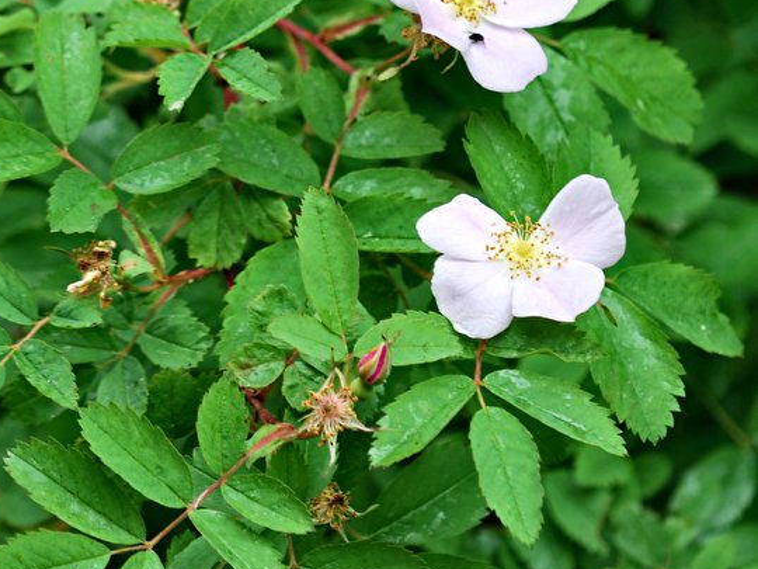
[INFO] viewer distance to the white-pink petal at x=587, y=221: 34.0 cm
[INFO] depth to the green leaflet at x=635, y=365: 34.1 cm
[INFO] estimated depth of the flower center at x=525, y=247: 34.0 cm
[INFO] depth of the pale pink rose flower at x=522, y=257: 33.8 cm
[INFO] range to point x=82, y=343: 35.5 cm
